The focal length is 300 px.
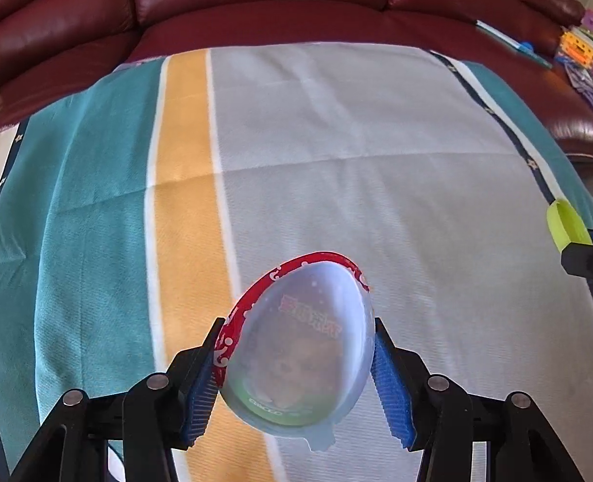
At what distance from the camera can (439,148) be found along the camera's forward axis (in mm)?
239

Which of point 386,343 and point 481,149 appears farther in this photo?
point 481,149

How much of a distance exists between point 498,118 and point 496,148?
74mm

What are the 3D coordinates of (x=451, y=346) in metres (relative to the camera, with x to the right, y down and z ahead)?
(0.096, 0.065, 0.159)

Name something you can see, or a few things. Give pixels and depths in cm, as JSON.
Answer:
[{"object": "milky translucent egg-shaped shell", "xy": [301, 349], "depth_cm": 10.3}, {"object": "blanket", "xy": [353, 140], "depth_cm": 23.3}]

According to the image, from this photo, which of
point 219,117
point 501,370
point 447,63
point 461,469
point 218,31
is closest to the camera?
point 461,469

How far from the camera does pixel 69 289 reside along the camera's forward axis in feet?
0.514

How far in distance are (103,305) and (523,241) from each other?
321 mm

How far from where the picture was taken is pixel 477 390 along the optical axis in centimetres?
14.5

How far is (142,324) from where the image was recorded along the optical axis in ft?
0.506

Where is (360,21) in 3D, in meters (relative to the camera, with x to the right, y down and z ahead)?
(0.147, -0.510, 0.545)

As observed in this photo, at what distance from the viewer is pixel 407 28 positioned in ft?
1.982

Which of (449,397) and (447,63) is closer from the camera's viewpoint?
(449,397)

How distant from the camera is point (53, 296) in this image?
0.152 m

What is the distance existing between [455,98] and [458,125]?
0.062m

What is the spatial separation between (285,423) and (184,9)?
0.831m

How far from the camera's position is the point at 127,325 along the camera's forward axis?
15.3 centimetres

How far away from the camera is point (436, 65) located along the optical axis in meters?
0.326
